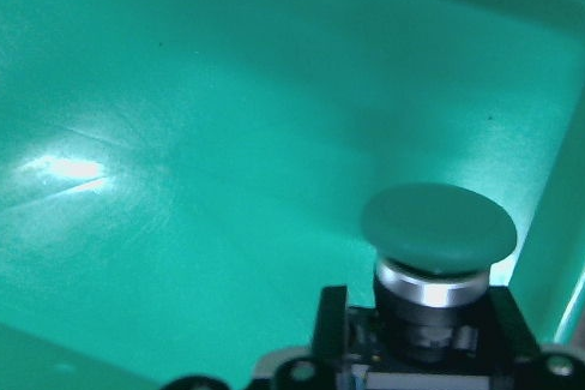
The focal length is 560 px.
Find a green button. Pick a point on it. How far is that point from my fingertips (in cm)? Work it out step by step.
Where the fingertips would meet: at (413, 319), depth ≈ 16.0 cm
Green button: at (440, 229), depth ≈ 14.3 cm
Ahead = object depth − fingertip depth = 14.3 − 16.0 = -1.7 cm
Right of the fingertips ≈ 0.6 cm
Down from the fingertips ≈ -2.9 cm
Distance = √(ahead² + right² + down²) = √((-1.7)² + 0.6² + (-2.9)²) = 3.4 cm
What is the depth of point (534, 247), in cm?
21.1
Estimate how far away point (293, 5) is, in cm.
20.8
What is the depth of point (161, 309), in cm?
24.3
